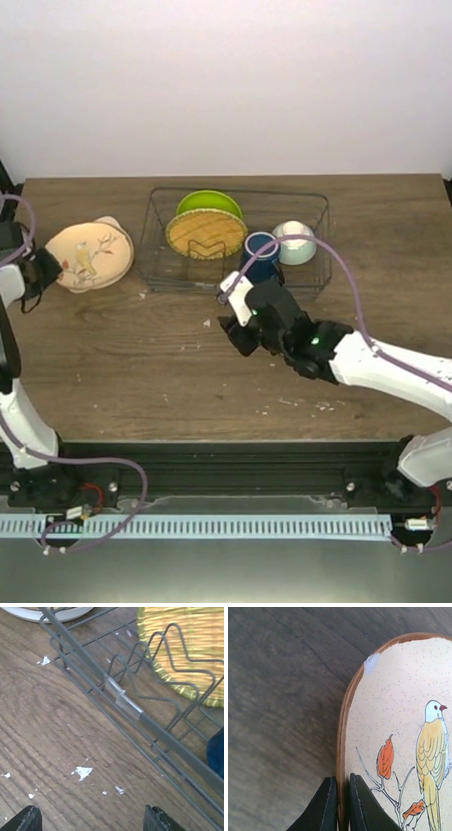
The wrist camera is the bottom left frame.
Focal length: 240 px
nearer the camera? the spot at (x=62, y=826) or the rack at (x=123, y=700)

the rack at (x=123, y=700)

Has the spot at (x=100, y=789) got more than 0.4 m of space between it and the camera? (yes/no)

no

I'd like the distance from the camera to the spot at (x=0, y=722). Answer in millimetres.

265 mm

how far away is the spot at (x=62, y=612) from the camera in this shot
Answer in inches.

13.6 in

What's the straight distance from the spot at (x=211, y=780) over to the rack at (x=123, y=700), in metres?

0.080 m

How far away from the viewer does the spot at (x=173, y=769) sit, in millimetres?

275 mm

